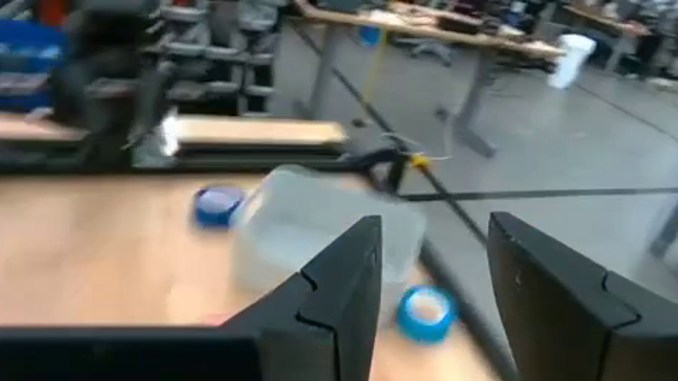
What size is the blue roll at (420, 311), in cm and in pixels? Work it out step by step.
Actual span ≈ 6.1 cm
Edges: (400, 301), (451, 327)
Span in pixels = √((451 - 400)² + (327 - 301)²) = 57 px
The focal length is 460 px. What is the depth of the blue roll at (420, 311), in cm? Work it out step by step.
Distance = focal length · actual span / span in pixels = 460 · 6.1 / 57 = 49.2 cm
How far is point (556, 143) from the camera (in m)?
3.633
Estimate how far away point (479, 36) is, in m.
2.669
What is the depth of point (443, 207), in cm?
236.4
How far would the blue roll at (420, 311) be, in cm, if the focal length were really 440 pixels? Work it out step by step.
Distance = focal length · actual span / span in pixels = 440 · 6.1 / 57 = 47.1 cm
